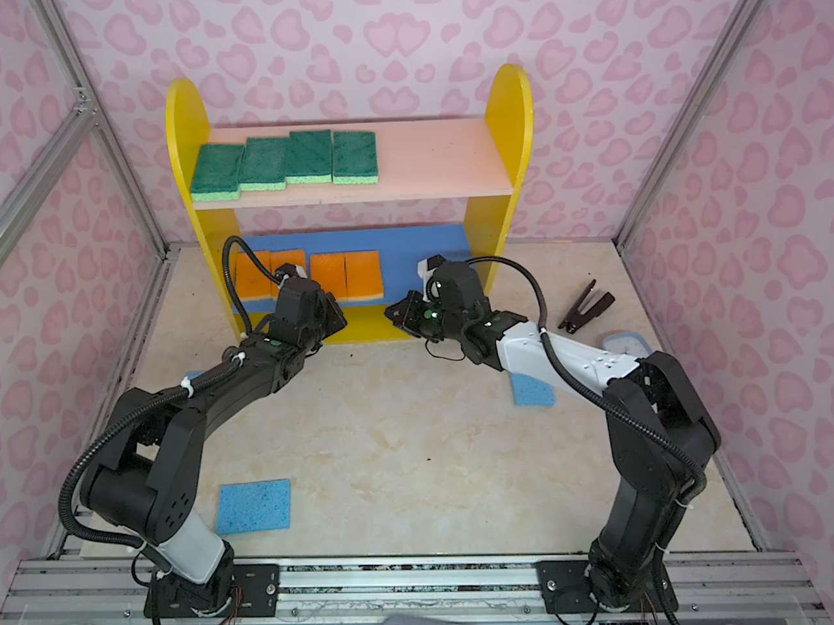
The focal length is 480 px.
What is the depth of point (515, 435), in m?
0.914
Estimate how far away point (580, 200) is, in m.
1.176
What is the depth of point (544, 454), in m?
0.890
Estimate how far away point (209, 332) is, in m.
1.068
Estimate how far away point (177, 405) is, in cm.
49.5
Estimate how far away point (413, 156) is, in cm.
80.0
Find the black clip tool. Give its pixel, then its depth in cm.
(576, 318), 105.0 cm
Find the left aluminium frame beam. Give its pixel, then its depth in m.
(56, 154), 0.826 m
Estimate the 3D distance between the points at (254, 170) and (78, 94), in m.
0.453
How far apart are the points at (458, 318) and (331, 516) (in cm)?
40.3
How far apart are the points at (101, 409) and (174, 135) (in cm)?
64.2
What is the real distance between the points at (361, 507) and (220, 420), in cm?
39.4
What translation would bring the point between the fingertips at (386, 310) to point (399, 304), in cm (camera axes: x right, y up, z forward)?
2.2, 1.3, -3.3
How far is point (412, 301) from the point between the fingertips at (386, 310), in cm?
11.1
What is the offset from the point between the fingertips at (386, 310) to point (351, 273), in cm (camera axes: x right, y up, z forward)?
-6.7, 7.2, 5.7
